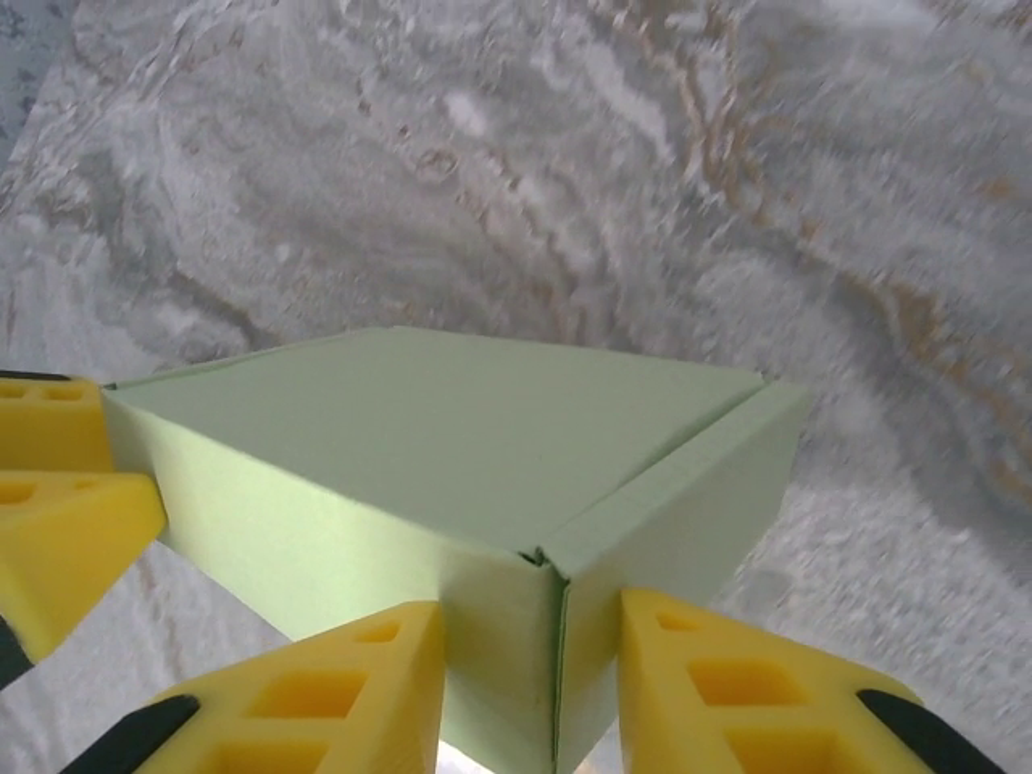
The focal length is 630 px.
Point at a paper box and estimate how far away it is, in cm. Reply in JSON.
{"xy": [349, 476], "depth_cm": 11.0}
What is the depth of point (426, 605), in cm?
8.7
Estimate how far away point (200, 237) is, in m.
0.350
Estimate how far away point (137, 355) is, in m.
0.353
